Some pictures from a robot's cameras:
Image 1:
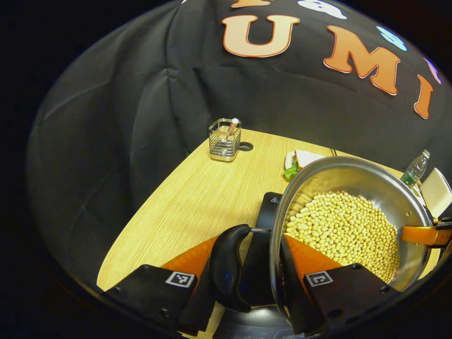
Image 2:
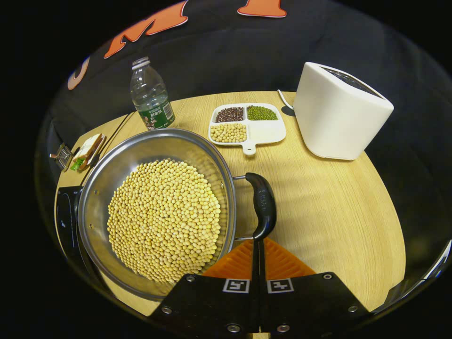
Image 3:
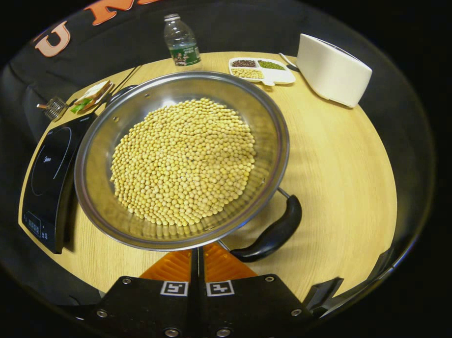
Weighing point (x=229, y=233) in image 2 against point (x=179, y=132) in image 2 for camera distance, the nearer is point (x=229, y=233) in image 2.
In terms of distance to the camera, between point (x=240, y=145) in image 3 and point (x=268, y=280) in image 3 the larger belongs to point (x=240, y=145) in image 3.
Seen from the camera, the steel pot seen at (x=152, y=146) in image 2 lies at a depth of 0.255 m.
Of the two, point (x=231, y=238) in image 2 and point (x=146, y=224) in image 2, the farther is point (x=146, y=224) in image 2.
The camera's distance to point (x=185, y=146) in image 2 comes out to 0.240 m.
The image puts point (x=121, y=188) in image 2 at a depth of 0.247 m.
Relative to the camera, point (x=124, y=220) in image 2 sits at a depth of 0.211 m.
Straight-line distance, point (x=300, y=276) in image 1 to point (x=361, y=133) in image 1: 0.580 m.
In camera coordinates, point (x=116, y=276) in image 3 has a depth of 0.148 m.
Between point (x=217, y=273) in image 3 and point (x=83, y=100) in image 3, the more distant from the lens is point (x=83, y=100) in image 3.
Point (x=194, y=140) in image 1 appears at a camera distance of 0.671 m.
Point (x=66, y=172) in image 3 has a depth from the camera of 0.182 m.
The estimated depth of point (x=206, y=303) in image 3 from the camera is 0.046 m.
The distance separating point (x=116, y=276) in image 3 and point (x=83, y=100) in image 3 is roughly 0.543 m.
